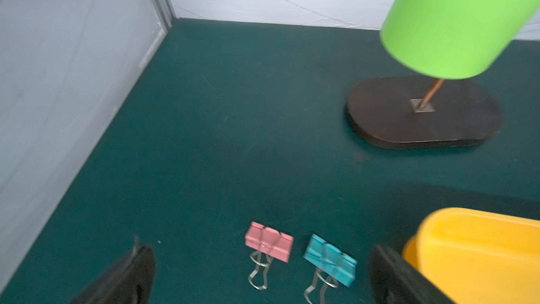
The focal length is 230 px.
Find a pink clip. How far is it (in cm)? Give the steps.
Position in the image: (264, 238)
Edge pixels: (247, 232), (290, 250)
Span in pixels = √((290 - 247)² + (250 - 232)²) = 47 px
Actual span ≈ 5.3 cm
Distance from the camera = focal length × actual span / span in pixels = 230 × 5.3 / 47 = 25.9 cm
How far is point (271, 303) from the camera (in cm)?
24.4
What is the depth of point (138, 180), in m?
0.332
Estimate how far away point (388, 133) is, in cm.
32.3
